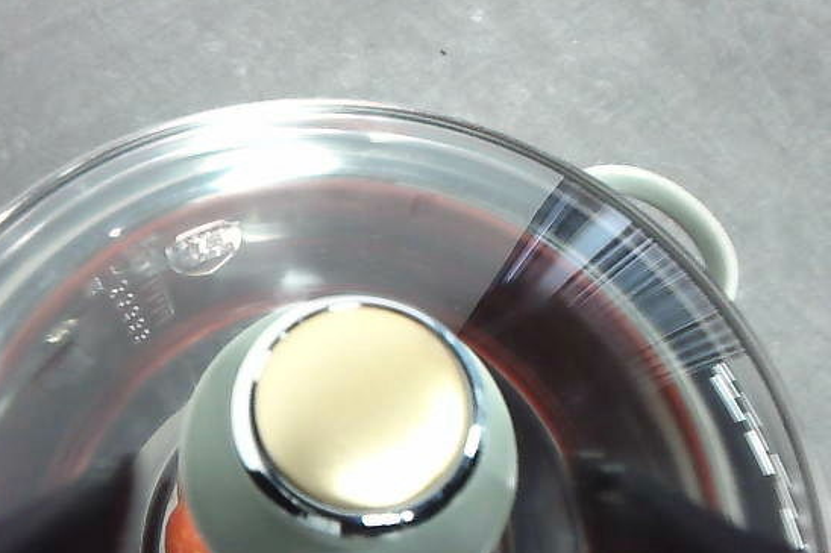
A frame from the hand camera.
**Question:** Image-space vertical direction of the lid relative to the knob: up or down?
**Answer:** Up

**Question:** Is your hand currently to the left of the lid? Reply YES or NO.
**Answer:** NO

**Question:** quick one: does the knob move right or left to get to the lid?
**Answer:** Left

